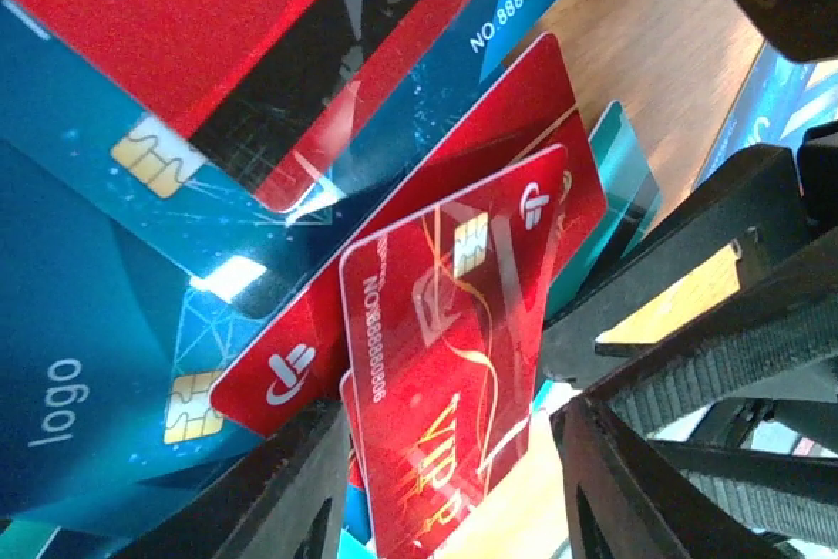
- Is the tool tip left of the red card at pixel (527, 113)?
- yes
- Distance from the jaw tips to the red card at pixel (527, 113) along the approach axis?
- roughly 0.03m
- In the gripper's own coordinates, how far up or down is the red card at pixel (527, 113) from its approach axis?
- up by 0.05m
